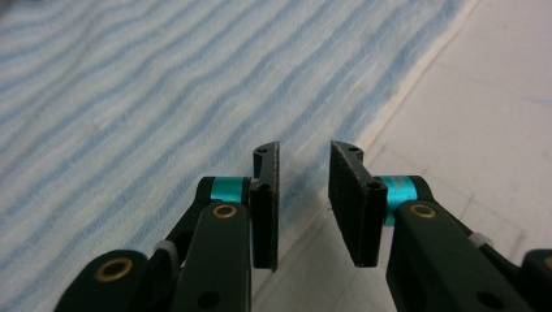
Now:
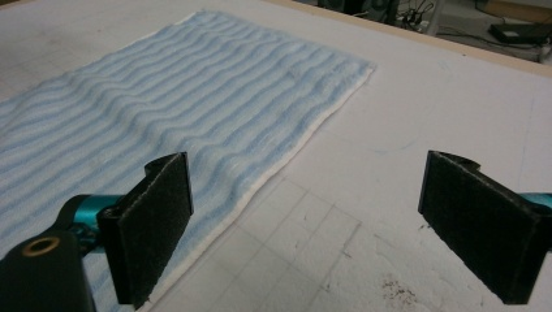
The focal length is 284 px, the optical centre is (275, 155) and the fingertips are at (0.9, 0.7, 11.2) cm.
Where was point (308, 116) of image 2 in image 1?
[414, 45]
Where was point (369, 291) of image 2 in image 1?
out of view
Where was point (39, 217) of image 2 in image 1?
[18, 217]
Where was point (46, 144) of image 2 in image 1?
[25, 97]
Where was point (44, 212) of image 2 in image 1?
[25, 208]
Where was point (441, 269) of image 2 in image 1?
out of view
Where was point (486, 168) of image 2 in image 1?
out of view
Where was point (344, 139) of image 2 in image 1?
[476, 82]
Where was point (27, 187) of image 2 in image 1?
[2, 167]
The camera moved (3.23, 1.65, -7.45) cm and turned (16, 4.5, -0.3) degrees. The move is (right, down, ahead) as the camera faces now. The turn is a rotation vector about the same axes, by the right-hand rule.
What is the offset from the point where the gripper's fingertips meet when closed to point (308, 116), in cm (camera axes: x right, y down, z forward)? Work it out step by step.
In image 1: (414, 45)
Lens distortion: small
Without the rotation = (414, 45) rotated by (-16, -4.5, 0.3) degrees = (380, 132)
Disparity in x = 380 - 308 = 72 px
Pixels from centre = 380 - 275 = 105 px
Depth = (focal length × move right - pixels from centre × move ahead) / disparity = (284 × 3.23 - 105 × (-7.45)) / 72 = (917.32 - (-782.25)) / 72 = 1699.57 / 72 = 23.6 cm
Right of the camera = (x - centre x) × depth / focal length = (308 - 275) × 23.6 / 284 = 2.7 cm
Down from the camera = (y - centre y) × depth / focal length = (116 - 155) × 23.6 / 284 = -3.2 cm
From the fingertips = (right, down, depth) - fingertips = (2.7, -3.2, 23.6) - (0.9, 0.7, 11.2) = (1.8, -3.9, 12.4) cm
Between the fingers? no
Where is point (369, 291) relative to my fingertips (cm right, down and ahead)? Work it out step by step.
In image 1: out of view, so can't triangulate
Estimated depth ≈ 14.8 cm
Right of the camera = (x - centre x) × depth / focal length = (369 - 275) × 14.8 / 284 = 4.9 cm
Down from the camera = (y - centre y) × depth / focal length = (291 - 155) × 14.8 / 284 = 7.1 cm
From the fingertips = (right, down, depth) - fingertips = (4.9, 7.1, 14.8) - (0.9, 0.7, 11.2) = (4.0, 6.4, 3.6) cm
Between the fingers? no
